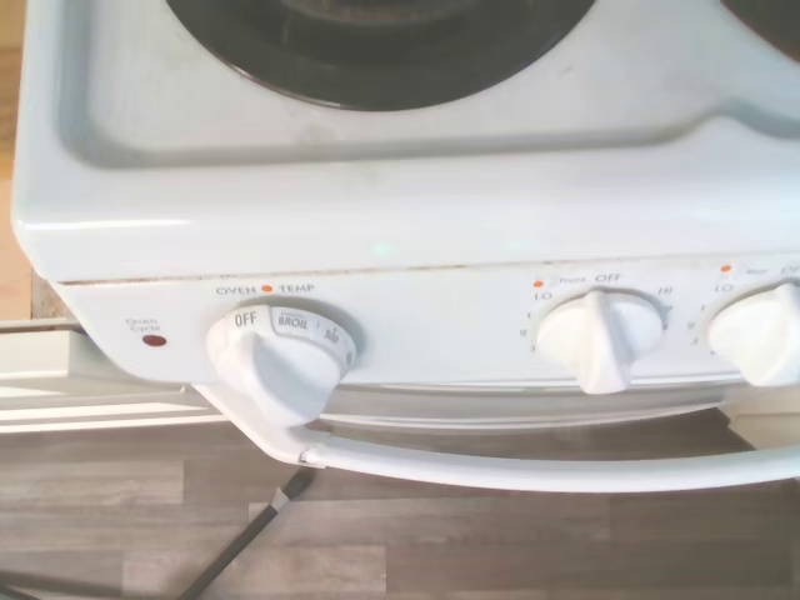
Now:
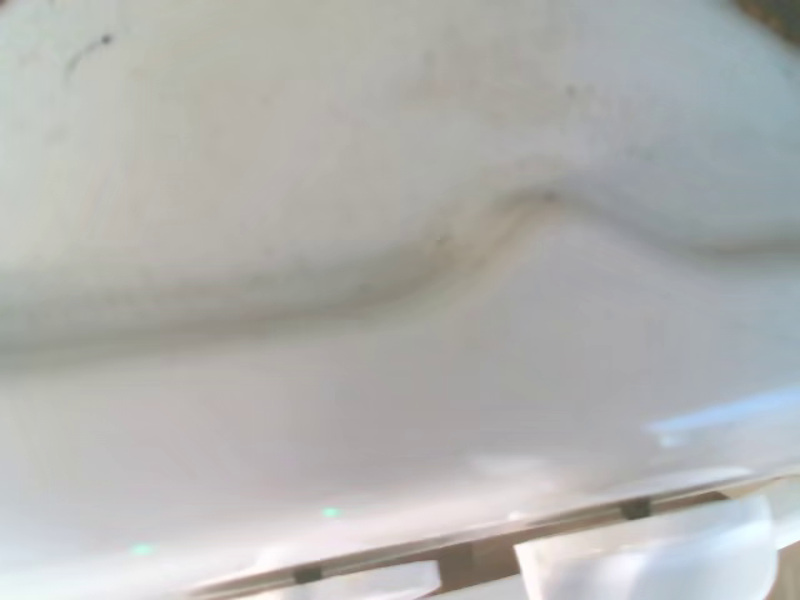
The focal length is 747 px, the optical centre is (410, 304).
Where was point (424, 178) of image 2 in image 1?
[670, 109]
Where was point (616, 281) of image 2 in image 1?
[741, 137]
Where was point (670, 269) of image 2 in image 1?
[762, 136]
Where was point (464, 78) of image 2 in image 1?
[686, 77]
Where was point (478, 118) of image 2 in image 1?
[690, 90]
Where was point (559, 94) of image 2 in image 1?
[721, 83]
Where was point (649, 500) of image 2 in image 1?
[768, 285]
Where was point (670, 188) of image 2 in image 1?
[765, 117]
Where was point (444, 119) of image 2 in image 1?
[678, 90]
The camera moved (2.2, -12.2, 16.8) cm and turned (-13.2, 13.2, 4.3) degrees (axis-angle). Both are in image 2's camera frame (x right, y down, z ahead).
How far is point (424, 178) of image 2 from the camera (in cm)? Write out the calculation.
Same point in image 1: (670, 109)
Lens distortion: small
Without the rotation = (670, 109) rotated by (13.2, -13.2, -4.3) degrees = (481, -89)
Parallax in y = -89 - 178 = -267 px
Pixels from centre = -89 - 304 = -393 px
Depth = (focal length × move down - pixels from centre × move ahead) / parallax = (747 × (-12.2) - (-393) × 16.8) / (-267) = (-9113.4 - (-6602.4)) / (-267) = -2511 / (-267) = 9.4 cm
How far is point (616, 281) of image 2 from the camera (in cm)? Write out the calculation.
Same point in image 1: (741, 137)
Lens distortion: small
Without the rotation = (741, 137) rotated by (13.2, -13.2, -4.3) degrees = (549, -57)
Parallax in y = -57 - 281 = -338 px
Pixels from centre = -57 - 304 = -361 px
Depth = (focal length × move down - pixels from centre × move ahead) / parallax = (747 × (-12.2) - (-361) × 16.8) / (-338) = (-9113.4 - (-6064.8)) / (-338) = -3048.6 / (-338) = 9.0 cm
